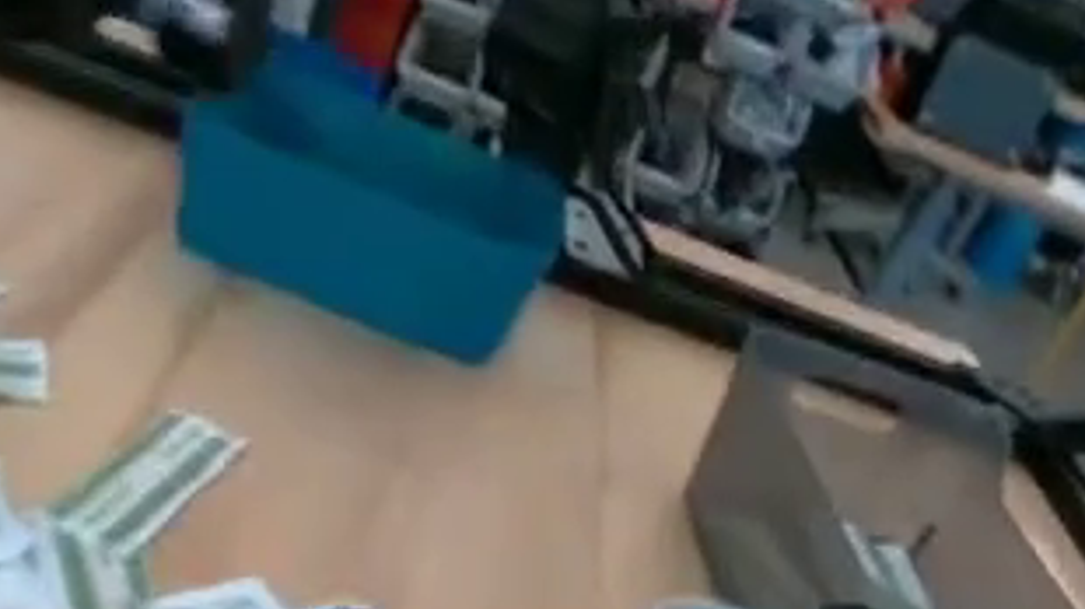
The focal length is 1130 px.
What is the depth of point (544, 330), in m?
0.634
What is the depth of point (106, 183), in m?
0.584
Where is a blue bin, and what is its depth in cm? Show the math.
Position in the image: (348, 208)
Opposite edges: (184, 135), (542, 278)
Size in the image = sqrt((542 - 184)^2 + (278 - 135)^2) = 386 px
True size ≈ 17.8 cm
Depth = focal length * true size / size in the image = 1130 * 17.8 / 386 = 52.1 cm
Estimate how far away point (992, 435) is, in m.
0.542
